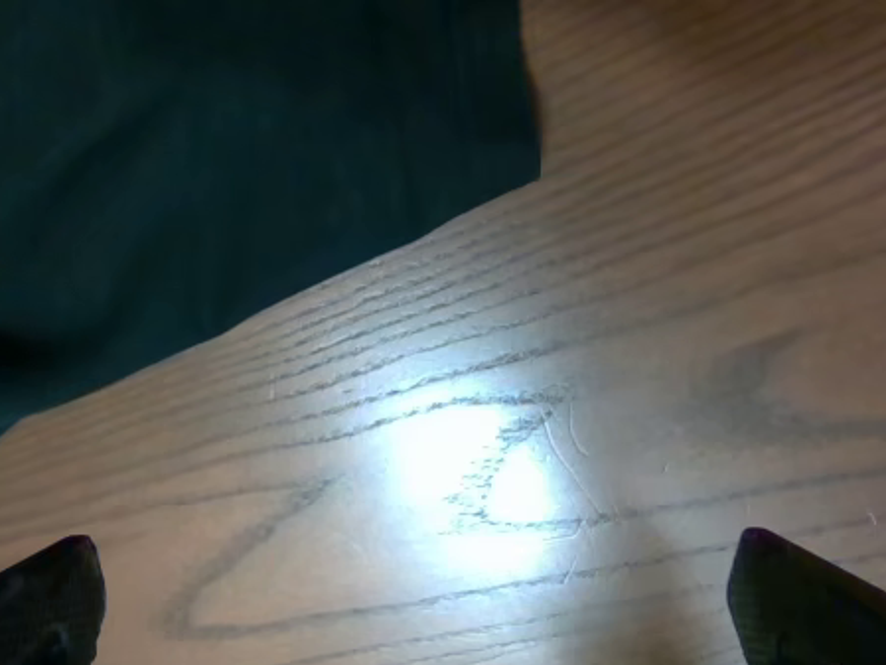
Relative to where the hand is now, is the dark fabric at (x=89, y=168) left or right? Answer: left
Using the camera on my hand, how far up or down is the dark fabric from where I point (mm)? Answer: 41 up
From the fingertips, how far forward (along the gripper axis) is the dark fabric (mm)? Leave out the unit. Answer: 132
